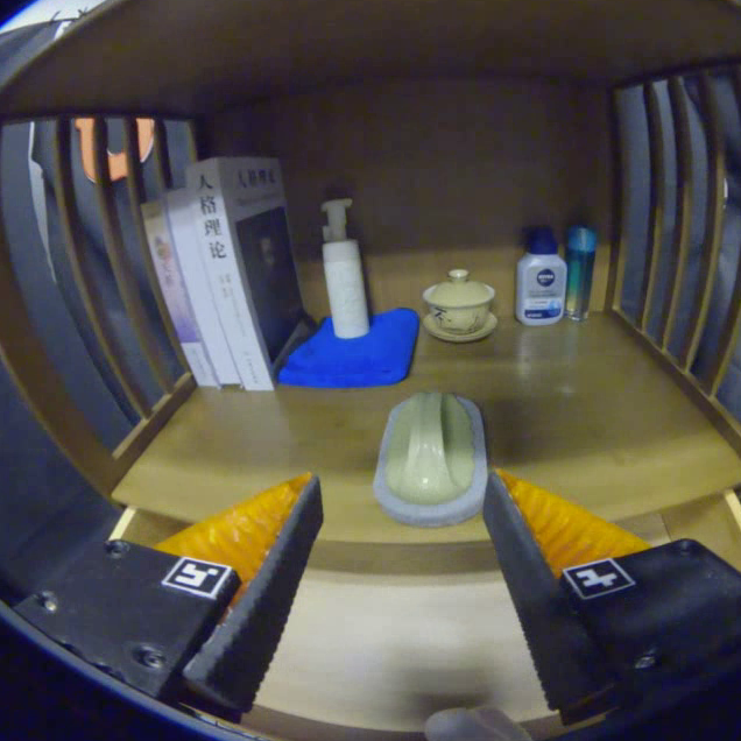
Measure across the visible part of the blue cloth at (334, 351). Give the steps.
Actual size ≈ 13.2 cm
Opposite edges: (289, 355), (414, 345)
Size in pixels = √((414 − 289)² + (355 − 345)²) = 125 px
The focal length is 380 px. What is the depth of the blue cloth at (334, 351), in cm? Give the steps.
Distance from the camera = focal length × actual size ÷ size in pixels = 380 × 13.2 ÷ 125 = 40.1 cm
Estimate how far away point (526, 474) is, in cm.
22.9
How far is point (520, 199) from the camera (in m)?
0.411
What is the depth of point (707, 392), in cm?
25.1
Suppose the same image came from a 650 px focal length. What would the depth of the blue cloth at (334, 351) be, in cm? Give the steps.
Distance from the camera = focal length × actual size ÷ size in pixels = 650 × 13.2 ÷ 125 = 68.6 cm
